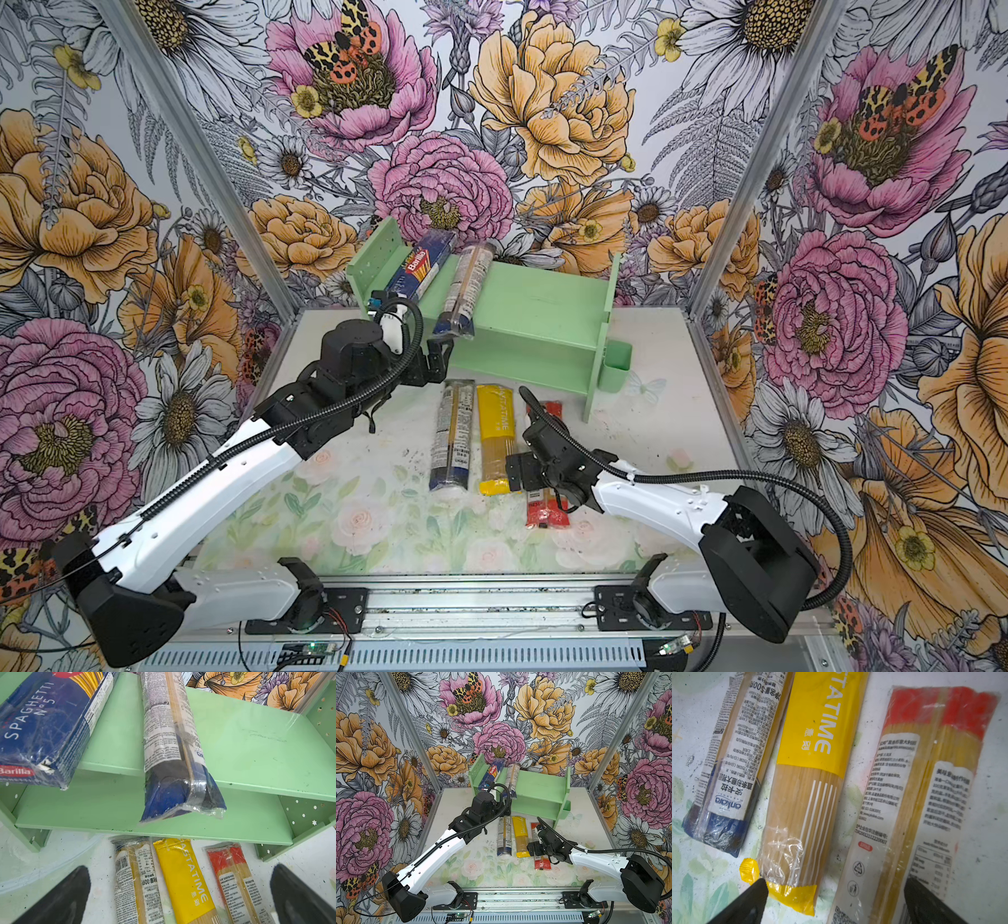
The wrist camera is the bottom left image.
Counting only the direction the gripper points, the blue Barilla box near 45,711 is ahead of the jaw tips by 95 millimetres.
To bring the tool in line with the blue Barilla box near 45,711, nudge it left.
In the end effector's frame, the blue Barilla box near 45,711's up/down displacement from the approach line is 60 millimetres up.
